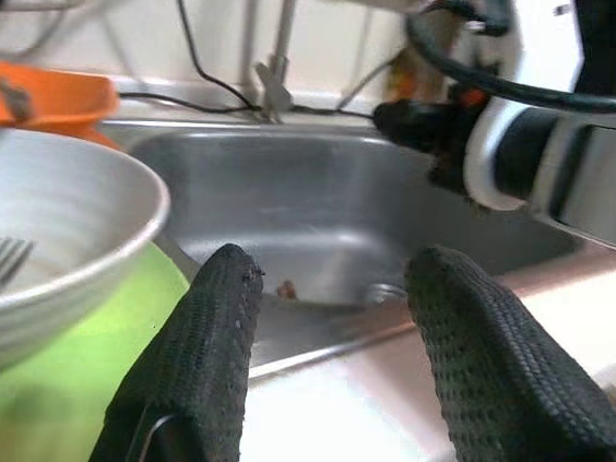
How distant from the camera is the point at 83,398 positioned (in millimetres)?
168

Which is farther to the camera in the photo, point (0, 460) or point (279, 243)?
point (279, 243)

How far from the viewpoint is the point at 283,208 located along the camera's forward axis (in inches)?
26.64

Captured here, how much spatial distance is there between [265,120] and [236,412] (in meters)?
0.604

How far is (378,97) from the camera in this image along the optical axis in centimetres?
81.9

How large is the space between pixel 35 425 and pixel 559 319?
0.333m

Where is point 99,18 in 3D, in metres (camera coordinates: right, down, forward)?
(-0.250, -0.256, 0.527)

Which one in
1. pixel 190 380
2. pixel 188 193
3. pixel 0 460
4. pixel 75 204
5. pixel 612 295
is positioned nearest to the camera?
pixel 190 380

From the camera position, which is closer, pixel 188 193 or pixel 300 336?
pixel 300 336

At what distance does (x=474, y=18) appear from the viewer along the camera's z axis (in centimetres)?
22.0

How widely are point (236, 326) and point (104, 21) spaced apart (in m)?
0.579

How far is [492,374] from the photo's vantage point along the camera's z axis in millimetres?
66

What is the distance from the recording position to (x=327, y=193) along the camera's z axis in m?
0.707

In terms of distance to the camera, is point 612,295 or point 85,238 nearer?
point 85,238

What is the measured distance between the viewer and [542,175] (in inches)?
8.19

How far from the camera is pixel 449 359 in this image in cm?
8.0

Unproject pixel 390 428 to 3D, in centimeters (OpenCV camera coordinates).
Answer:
(3.9, 9.3, 20.5)

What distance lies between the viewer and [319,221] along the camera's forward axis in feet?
2.373

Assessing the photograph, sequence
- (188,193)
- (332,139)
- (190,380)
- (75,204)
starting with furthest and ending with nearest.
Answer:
(332,139), (188,193), (75,204), (190,380)

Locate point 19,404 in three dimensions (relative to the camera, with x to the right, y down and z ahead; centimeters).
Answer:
(-10.8, 6.5, 16.0)

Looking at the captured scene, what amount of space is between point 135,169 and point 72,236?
0.162 ft

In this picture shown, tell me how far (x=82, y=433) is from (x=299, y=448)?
86mm

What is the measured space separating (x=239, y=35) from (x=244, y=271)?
61.1 centimetres
